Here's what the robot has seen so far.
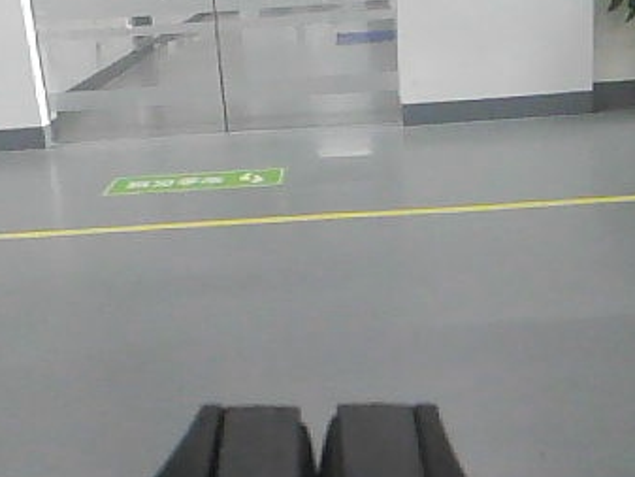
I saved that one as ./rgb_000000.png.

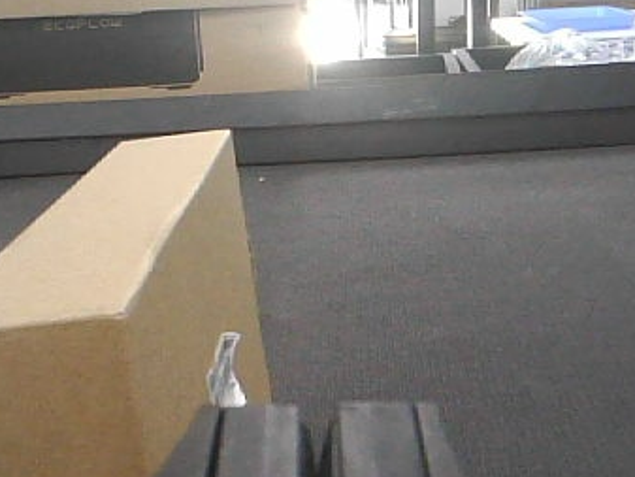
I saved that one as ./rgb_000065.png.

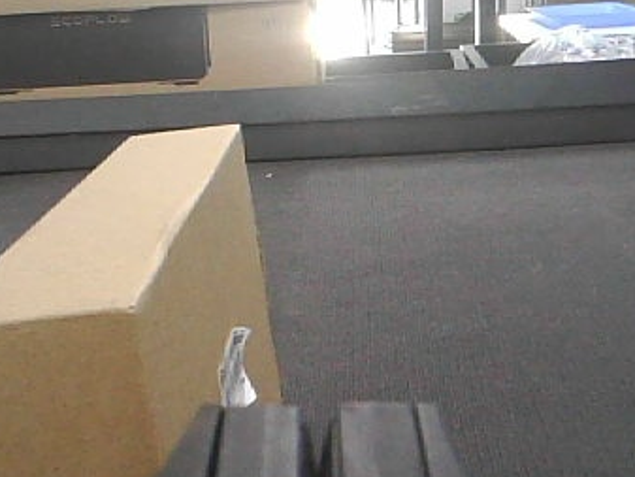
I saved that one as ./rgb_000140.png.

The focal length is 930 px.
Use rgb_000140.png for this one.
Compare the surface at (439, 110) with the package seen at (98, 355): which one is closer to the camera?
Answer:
Pretty sure it's the package seen at (98, 355).
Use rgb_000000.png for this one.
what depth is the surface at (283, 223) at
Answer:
Roughly 10.5 ft from the viewpoint.
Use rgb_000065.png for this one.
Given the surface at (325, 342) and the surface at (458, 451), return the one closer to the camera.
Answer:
Should be the surface at (458, 451).
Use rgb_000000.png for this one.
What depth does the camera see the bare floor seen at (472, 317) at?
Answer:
7.8 ft from the camera.
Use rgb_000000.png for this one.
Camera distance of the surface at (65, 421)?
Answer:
6.6 ft or so.
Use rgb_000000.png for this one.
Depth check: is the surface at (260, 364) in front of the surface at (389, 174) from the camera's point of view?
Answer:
Yes.
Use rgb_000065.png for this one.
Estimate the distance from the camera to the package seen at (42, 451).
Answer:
0.7 ft.
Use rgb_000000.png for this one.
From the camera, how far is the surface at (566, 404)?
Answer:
The depth is 6.4 ft.
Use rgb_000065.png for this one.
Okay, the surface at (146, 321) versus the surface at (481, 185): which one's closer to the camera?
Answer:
That would be the surface at (146, 321).
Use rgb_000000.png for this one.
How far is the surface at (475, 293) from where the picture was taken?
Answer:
That's 8.3 ft.
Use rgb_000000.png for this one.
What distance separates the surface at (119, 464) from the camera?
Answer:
The camera is 6.1 ft from the surface at (119, 464).
